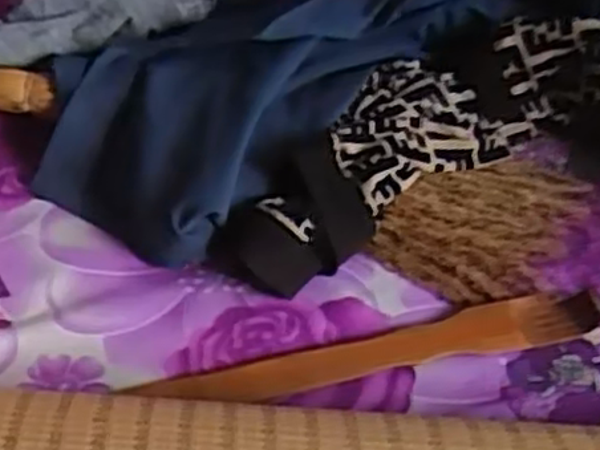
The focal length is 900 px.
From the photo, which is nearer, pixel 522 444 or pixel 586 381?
pixel 522 444

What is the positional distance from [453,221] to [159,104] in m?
0.22

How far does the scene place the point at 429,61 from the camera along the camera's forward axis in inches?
27.63

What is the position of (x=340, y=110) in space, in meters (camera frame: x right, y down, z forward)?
(0.027, -0.080, 0.644)

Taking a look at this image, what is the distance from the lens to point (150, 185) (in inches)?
23.91

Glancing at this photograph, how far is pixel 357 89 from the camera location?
66.9 centimetres

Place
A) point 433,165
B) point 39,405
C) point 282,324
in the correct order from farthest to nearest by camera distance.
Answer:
point 433,165 → point 282,324 → point 39,405

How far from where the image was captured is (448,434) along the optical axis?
0.49 metres

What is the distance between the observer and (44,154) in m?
0.63

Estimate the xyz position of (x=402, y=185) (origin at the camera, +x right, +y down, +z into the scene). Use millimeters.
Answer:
(69, -27, 628)

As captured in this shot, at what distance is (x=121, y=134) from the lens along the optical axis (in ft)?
2.05

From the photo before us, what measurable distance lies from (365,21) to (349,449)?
1.164ft

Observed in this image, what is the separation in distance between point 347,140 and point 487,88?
13.7 centimetres

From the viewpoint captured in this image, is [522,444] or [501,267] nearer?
[522,444]

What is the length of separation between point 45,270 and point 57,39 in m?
0.20

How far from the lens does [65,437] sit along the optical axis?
0.44 metres

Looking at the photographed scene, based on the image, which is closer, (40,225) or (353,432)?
(353,432)

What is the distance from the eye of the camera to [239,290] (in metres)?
0.59

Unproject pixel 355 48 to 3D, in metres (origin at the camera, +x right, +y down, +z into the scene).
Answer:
(0.040, -0.132, 0.692)

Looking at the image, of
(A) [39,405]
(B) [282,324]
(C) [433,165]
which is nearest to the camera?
(A) [39,405]

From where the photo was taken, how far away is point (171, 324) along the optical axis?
0.57 metres

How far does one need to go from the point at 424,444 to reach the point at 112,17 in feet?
1.34

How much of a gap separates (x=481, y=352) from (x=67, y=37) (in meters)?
0.38
